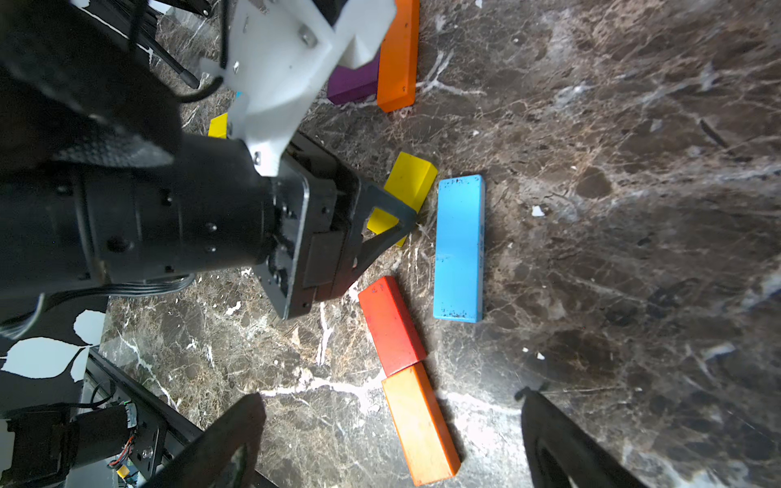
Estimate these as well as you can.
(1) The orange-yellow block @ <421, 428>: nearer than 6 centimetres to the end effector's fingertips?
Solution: No.
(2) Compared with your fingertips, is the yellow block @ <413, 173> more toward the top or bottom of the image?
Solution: The yellow block @ <413, 173> is nearer the top of the image than the fingertips.
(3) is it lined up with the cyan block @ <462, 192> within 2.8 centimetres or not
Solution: No.
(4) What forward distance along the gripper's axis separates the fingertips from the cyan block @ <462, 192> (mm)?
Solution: The cyan block @ <462, 192> is 112 millimetres ahead.
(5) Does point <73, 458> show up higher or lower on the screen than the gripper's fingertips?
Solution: In the frame, point <73, 458> appears lower than the gripper's fingertips.
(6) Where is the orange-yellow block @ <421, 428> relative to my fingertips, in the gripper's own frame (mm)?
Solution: Go 21 millimetres to the right, 82 millimetres down and 45 millimetres forward.
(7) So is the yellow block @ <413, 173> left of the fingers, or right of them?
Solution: Right, that's it.
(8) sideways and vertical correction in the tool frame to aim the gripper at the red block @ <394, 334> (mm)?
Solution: The in-plane displacement from the gripper axis to the red block @ <394, 334> amounts to 4 millimetres to the right and 46 millimetres down.
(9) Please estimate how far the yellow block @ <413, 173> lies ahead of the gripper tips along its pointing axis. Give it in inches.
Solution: 5.4 inches more.
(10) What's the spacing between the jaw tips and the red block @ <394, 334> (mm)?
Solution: Around 96 millimetres, I'd say.
